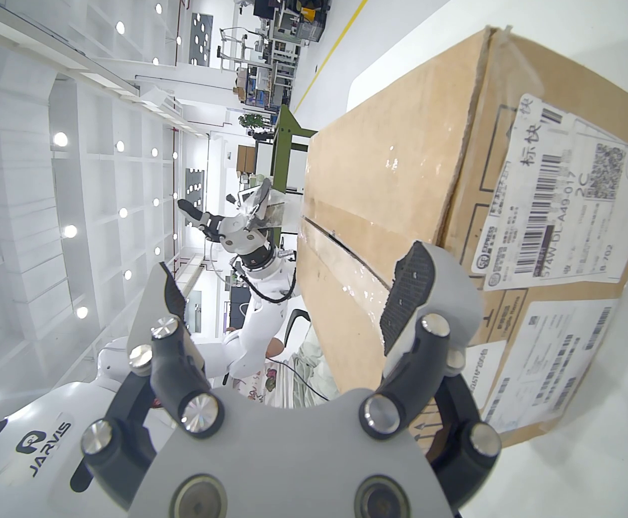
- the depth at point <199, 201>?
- Estimated at 6.02 m.
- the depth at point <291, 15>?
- Estimated at 3.08 m.
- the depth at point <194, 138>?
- Estimated at 5.90 m.
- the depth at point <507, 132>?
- Estimated at 0.09 m.
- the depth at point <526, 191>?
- Estimated at 0.10 m.
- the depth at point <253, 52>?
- Estimated at 4.39 m.
